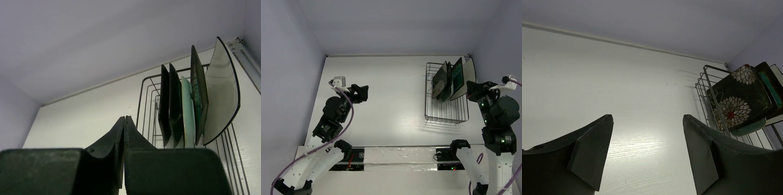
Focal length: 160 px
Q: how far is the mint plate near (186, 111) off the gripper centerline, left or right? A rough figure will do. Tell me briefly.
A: 0.13m right to line up with the mint plate near (186, 111).
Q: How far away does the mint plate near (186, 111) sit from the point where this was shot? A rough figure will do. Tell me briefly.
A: About 0.36m.
